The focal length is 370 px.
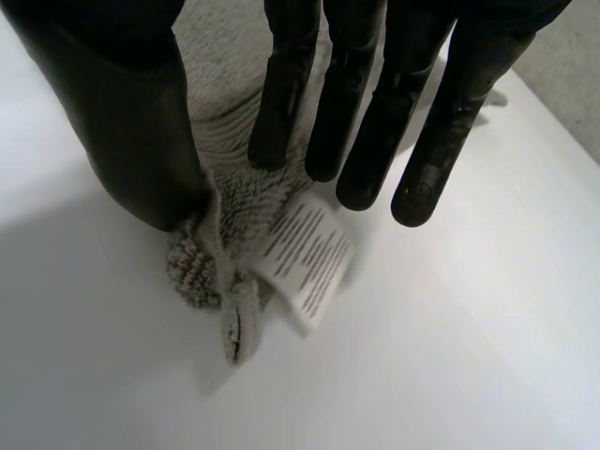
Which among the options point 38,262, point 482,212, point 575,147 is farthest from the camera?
point 575,147

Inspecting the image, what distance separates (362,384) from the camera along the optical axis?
0.471ft

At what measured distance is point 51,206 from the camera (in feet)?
0.395

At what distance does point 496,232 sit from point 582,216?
0.206 metres

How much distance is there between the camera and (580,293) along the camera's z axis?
28.6cm

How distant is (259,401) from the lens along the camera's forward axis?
123 millimetres

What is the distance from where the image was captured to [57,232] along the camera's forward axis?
118mm

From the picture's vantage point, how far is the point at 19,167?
122 millimetres

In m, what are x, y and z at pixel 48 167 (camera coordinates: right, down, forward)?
(-0.085, -0.019, 0.126)

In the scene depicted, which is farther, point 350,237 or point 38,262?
point 350,237

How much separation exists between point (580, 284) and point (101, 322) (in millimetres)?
343

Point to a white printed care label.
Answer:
[307, 257]

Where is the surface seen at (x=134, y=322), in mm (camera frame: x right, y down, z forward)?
(-52, 32, 118)

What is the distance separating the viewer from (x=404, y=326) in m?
0.169

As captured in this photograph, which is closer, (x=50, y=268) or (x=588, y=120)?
(x=50, y=268)

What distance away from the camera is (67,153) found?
0.131 meters

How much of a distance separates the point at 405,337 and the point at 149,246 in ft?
0.380

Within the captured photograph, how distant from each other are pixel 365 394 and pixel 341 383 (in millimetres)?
11
